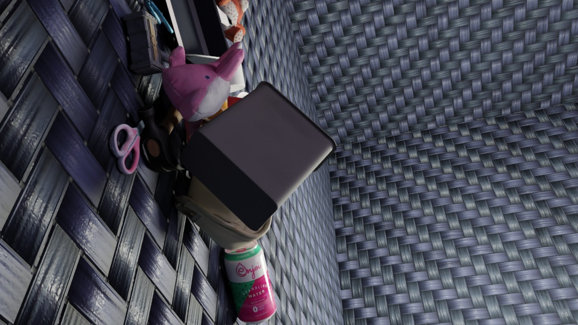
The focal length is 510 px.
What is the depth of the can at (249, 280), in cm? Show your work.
Endpoints: (241, 248), (259, 323)
Physical size ≈ 16.8 cm
Apparent size = √((259 - 241)² + (323 - 248)²) = 77 px
Distance = focal length × physical size / apparent size = 510 × 16.8 / 77 = 111.3 cm
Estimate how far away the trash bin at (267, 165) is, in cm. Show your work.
Endpoints: (296, 106), (212, 194)
Physical size ≈ 21.5 cm
Apparent size = √((296 - 212)² + (194 - 106)²) = 122 px
Distance = focal length × physical size / apparent size = 510 × 21.5 / 122 = 89.9 cm
